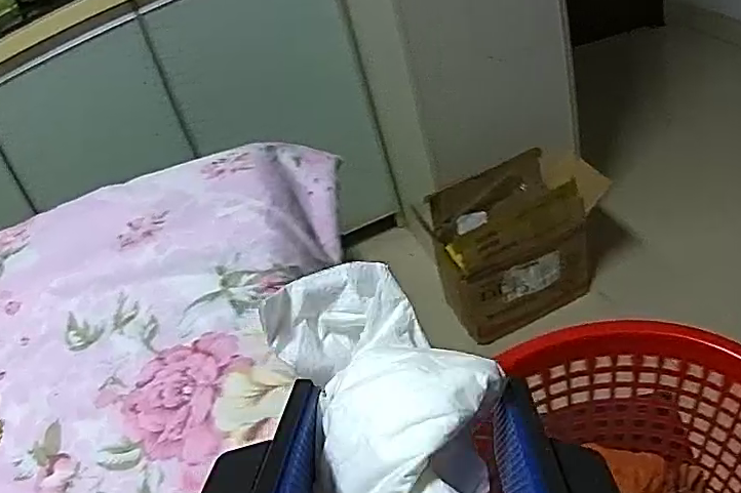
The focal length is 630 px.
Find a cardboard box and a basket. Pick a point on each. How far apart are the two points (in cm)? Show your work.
Cardboard box: at (509, 232), depth ≈ 108.4 cm
Basket: at (680, 394), depth ≈ 31.1 cm
Offset in the image plane ≈ 10.7 cm
Depth offset = 108.4 - 31.1 = 77.3 cm
Total distance = sqrt(offset in the image plane^2 + depth offset^2) = sqrt(10.7^2 + 77.3^2) = 78.0 cm
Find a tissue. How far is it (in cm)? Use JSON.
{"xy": [406, 481], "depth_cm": 9.5}
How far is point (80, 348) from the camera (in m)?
0.362
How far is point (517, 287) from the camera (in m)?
1.149
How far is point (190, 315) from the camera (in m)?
0.364
